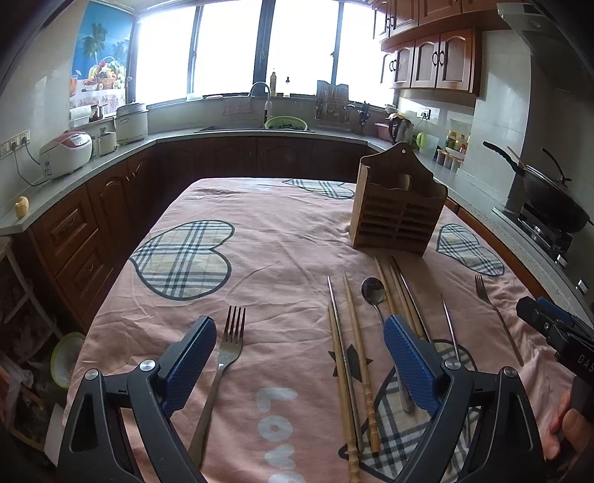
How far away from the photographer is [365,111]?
64.70 inches

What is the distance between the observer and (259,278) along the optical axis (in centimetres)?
31.6

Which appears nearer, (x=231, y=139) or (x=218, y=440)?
(x=218, y=440)

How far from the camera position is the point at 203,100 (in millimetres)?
1578

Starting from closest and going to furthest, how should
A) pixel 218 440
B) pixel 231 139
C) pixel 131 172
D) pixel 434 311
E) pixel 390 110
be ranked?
1. pixel 218 440
2. pixel 434 311
3. pixel 131 172
4. pixel 231 139
5. pixel 390 110

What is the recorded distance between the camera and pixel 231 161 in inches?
55.39

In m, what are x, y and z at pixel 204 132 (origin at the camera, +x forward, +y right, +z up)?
(1.299, -0.649, 0.828)

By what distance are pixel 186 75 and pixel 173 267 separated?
2183 mm

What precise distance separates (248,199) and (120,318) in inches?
15.20

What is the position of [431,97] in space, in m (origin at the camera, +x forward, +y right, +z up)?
(1.272, 1.041, 1.235)

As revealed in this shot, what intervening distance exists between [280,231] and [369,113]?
1909 millimetres

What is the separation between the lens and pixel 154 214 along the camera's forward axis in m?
1.423

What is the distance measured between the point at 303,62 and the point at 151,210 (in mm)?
1800

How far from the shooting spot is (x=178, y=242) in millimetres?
365

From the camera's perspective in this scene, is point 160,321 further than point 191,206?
No

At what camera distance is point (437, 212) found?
0.349 metres

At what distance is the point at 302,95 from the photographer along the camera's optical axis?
169.5cm

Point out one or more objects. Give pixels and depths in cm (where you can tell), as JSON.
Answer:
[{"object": "wooden utensil holder", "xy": [397, 208], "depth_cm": 35.6}, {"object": "spoon", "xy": [374, 294], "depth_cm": 29.9}, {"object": "sink", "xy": [232, 128]}, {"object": "pink tablecloth", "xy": [282, 253], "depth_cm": 36.7}, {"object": "bowl", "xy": [67, 359]}]
